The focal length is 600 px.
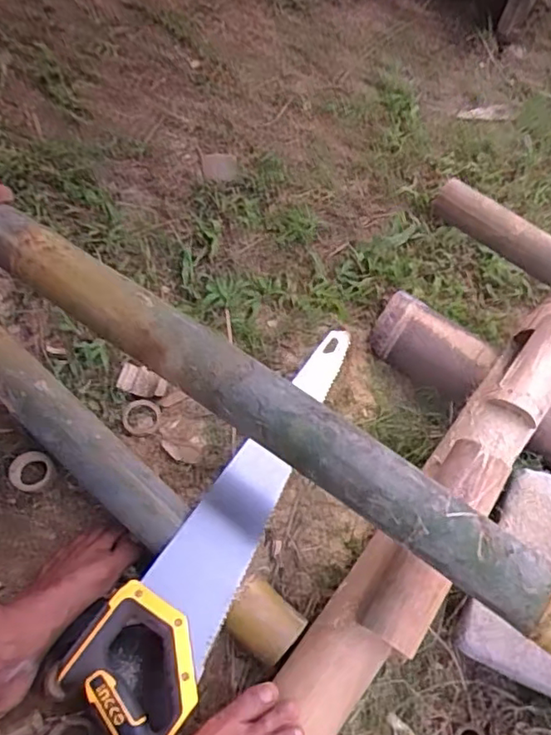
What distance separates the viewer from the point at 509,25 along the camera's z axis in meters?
1.369

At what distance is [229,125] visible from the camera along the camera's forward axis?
113.8cm

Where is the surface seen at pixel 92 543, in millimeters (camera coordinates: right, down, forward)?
(-231, 223, 753)

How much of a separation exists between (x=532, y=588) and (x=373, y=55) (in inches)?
48.26

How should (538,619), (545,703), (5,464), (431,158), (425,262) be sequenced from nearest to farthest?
(538,619) < (545,703) < (5,464) < (425,262) < (431,158)

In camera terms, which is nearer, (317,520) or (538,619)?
(538,619)

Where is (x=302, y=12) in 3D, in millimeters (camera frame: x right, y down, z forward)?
(60, -772, 1341)

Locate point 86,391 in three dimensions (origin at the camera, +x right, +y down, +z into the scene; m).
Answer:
(-0.272, 0.035, 0.875)

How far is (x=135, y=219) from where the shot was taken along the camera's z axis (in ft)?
3.363

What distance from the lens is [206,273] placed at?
0.985m

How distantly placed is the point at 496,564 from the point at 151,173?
2.887 ft

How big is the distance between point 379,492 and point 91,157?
0.825 metres

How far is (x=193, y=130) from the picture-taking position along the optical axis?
1146mm

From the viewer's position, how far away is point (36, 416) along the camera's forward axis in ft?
2.501

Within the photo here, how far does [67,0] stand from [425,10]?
30.76 inches

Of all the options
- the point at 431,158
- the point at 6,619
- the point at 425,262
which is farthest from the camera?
the point at 431,158

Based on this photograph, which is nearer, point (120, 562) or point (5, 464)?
point (120, 562)

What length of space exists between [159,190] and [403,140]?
1.538 ft

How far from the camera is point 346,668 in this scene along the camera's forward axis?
61.0 centimetres

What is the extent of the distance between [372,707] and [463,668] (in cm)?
12.5

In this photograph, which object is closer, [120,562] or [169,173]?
[120,562]

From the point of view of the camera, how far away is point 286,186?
1.075 m

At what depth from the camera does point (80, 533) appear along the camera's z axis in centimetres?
78.2
